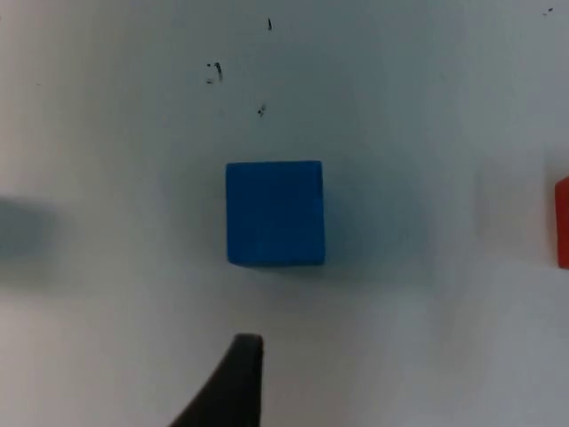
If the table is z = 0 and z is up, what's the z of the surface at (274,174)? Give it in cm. ~5 centimeters
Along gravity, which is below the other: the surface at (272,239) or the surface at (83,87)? the surface at (83,87)
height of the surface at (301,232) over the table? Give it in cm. ~5 centimeters
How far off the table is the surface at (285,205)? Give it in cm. ~5 centimeters
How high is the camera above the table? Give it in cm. ~31 centimeters
